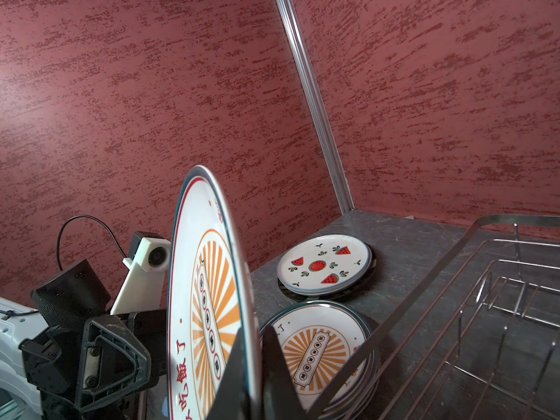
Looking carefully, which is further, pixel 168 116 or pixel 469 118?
pixel 168 116

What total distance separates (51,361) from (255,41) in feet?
2.67

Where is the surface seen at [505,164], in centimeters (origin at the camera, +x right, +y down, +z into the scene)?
(40.6, -7.9, 49.9)

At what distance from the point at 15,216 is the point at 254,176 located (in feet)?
1.98

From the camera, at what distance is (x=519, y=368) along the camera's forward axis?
31.6 centimetres

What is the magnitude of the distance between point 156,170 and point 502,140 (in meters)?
0.75

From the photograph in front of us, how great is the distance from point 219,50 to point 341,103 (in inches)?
15.24

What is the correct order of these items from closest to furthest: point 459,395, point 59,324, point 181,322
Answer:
1. point 181,322
2. point 59,324
3. point 459,395

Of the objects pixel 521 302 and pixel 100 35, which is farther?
pixel 100 35

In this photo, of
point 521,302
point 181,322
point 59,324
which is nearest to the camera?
point 181,322

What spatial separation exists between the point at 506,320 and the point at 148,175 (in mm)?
741

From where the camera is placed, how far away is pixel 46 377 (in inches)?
10.47

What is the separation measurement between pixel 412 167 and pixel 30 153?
92.2 centimetres

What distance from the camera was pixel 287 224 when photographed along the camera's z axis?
83.9 centimetres

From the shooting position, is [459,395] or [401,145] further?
[401,145]

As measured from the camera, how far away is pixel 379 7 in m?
0.54

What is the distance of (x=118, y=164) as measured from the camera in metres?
0.59

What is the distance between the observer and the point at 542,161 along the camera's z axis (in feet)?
1.49

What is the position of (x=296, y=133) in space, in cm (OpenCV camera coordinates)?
(4.9, -24.0, 81.9)

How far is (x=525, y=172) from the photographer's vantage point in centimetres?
48.1

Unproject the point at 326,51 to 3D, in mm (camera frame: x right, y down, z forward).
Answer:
(129, -427, 711)

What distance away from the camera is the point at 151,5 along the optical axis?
58.6cm

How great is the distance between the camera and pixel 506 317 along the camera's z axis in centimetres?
37.4
